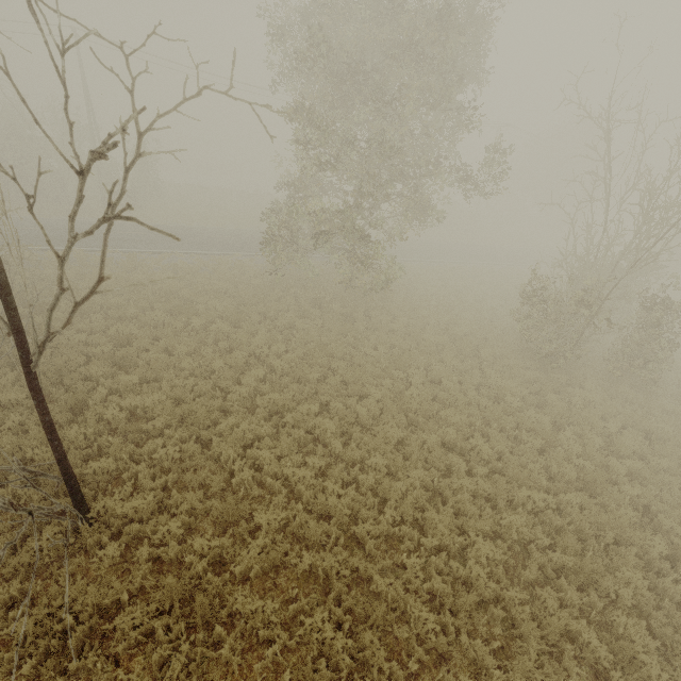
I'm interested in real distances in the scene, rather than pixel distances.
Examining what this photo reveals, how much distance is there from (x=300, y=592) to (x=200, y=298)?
12.4 m

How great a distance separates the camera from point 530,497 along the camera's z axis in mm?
8289

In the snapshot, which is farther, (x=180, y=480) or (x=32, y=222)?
(x=32, y=222)

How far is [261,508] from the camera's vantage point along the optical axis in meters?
7.34

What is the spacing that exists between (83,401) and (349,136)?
12585 millimetres

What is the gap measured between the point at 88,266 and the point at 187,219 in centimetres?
1395

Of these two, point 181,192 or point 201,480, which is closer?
point 201,480

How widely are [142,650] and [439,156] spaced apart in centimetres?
1748

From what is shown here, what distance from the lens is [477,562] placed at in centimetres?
705

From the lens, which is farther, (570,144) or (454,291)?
(570,144)

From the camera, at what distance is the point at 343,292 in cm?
1850

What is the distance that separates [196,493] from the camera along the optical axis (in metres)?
7.33

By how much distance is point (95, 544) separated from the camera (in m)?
6.39

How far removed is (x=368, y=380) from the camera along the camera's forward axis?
12.0m

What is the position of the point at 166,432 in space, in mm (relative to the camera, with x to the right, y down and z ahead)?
(-4463, 2361, 8734)

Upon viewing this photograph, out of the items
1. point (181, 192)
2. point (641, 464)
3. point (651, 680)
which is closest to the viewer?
point (651, 680)

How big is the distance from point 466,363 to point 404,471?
6.73 meters

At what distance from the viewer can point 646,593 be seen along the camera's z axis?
666 centimetres

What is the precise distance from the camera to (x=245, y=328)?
45.6ft

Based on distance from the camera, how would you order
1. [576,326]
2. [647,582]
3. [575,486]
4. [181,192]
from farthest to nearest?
[181,192], [576,326], [575,486], [647,582]

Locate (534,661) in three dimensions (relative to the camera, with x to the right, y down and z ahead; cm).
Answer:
(332, 549, 582)

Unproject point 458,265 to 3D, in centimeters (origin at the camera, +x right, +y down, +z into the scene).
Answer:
(905, -577, 2620)
